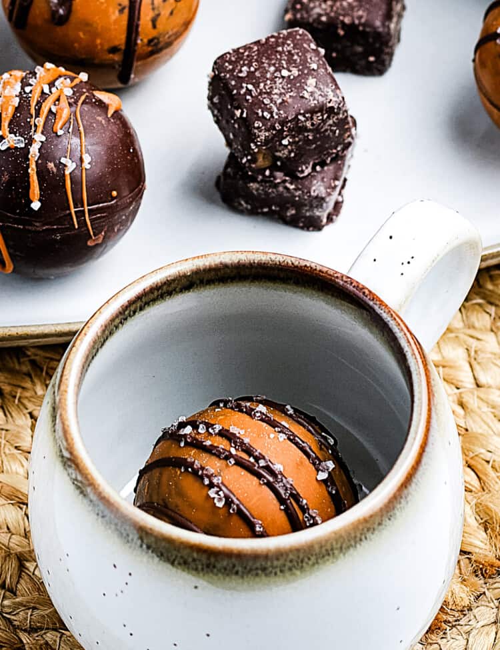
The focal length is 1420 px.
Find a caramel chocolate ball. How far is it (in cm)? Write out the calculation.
Location: (245, 471)
Opposite edges: (139, 475), (347, 471)
Size in pixels = √((347 - 139)² + (475 - 471)²) = 208 px
Real size ≈ 4.8 cm
Distance = focal length × real size / size in pixels = 1420 × 4.8 / 208 = 32.8 cm
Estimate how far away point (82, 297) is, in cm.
46.2
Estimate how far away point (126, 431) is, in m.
0.350
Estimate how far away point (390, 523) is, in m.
0.282
